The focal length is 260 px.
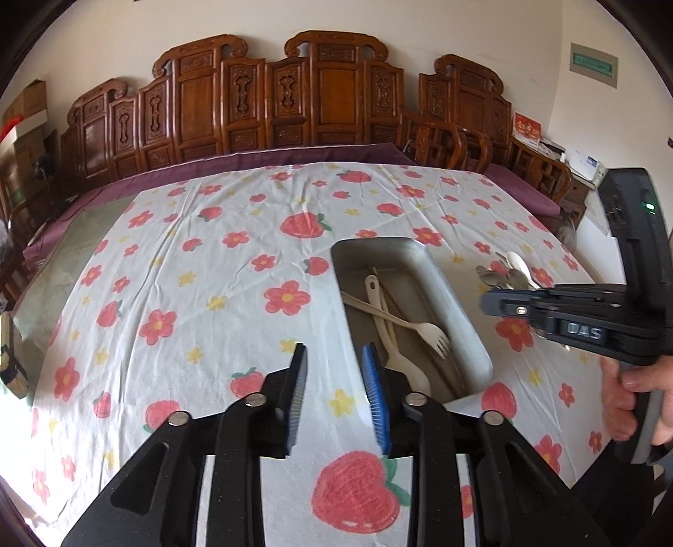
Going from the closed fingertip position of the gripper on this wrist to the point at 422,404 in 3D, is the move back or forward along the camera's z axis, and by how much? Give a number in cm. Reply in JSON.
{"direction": "back", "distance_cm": 5.8}

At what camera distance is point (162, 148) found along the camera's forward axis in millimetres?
963

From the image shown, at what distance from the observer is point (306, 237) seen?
1.295 feet

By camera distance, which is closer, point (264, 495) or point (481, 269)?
point (264, 495)

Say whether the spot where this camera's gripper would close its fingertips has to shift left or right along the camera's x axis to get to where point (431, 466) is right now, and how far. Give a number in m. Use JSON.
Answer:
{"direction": "right", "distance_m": 0.023}

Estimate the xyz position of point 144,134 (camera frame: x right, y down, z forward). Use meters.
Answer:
(-0.993, -0.790, 0.890)

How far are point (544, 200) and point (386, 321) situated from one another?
126.5 centimetres

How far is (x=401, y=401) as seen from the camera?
0.251ft

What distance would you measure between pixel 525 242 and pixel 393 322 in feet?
1.342

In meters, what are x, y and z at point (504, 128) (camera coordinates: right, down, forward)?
(1.074, -1.009, 1.162)

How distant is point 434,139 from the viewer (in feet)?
2.849

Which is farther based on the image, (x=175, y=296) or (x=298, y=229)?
(x=298, y=229)

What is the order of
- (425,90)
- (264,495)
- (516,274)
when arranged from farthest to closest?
(425,90)
(516,274)
(264,495)

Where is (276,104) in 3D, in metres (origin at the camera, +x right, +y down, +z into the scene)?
(-0.286, -0.867, 0.988)

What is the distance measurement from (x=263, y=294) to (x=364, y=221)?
22.3 cm

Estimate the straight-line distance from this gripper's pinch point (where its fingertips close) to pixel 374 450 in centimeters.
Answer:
12.8

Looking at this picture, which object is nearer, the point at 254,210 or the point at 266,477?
the point at 266,477

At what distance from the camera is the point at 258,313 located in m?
0.288

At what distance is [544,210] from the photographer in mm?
887

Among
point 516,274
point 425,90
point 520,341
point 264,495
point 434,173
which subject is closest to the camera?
point 264,495

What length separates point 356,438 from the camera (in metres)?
0.198

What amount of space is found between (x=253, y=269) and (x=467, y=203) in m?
0.492

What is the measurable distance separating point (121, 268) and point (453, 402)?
1.701 feet

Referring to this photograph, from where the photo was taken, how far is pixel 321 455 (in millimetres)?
186

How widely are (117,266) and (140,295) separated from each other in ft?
0.399

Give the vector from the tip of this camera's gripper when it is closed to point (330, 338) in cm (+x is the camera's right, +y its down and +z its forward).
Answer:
(-0.5, 2.0, 14.1)

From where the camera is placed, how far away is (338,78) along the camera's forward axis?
0.963m
